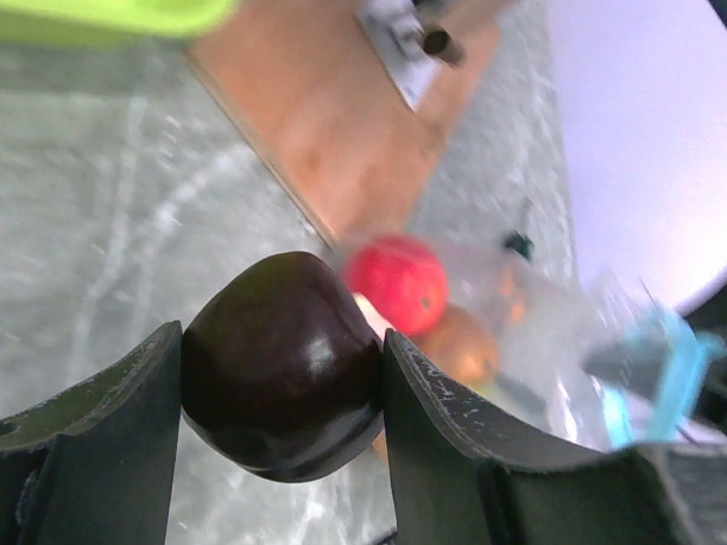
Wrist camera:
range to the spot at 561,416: 32.9 centimetres
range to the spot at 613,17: 80.6 centimetres
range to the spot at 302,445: 12.6 centimetres
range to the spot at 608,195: 82.4 centimetres
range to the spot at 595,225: 83.7 centimetres
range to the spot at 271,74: 35.7 centimetres
